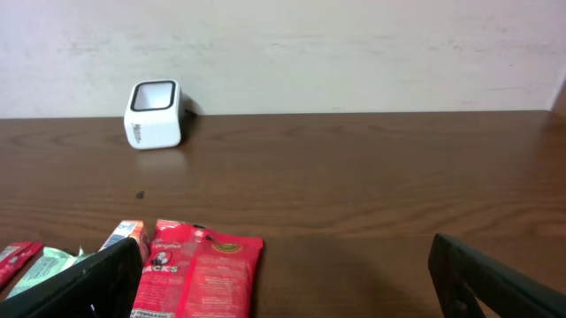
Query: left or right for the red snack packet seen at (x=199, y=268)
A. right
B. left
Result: B
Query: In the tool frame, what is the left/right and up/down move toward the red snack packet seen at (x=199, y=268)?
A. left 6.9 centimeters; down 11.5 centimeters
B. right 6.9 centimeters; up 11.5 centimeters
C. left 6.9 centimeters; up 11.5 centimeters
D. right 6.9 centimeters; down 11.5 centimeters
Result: A
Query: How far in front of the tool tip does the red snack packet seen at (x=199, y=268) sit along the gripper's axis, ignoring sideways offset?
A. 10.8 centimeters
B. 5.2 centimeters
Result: A
